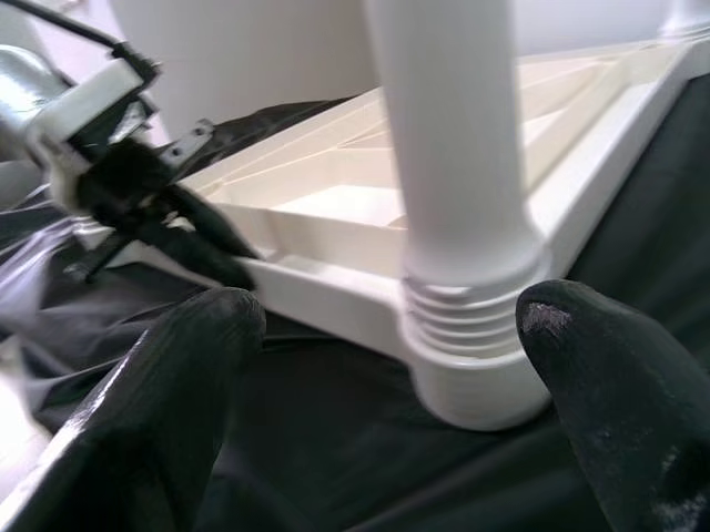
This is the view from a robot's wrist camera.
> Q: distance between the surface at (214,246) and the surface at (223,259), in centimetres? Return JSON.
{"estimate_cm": 1.2}
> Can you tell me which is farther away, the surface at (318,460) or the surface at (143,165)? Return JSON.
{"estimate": "surface at (143,165)"}
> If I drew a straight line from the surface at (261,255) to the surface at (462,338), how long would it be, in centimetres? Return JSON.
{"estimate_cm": 18.4}
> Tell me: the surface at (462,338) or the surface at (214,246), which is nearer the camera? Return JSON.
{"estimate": "surface at (462,338)"}
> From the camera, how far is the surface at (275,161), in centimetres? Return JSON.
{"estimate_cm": 44.8}
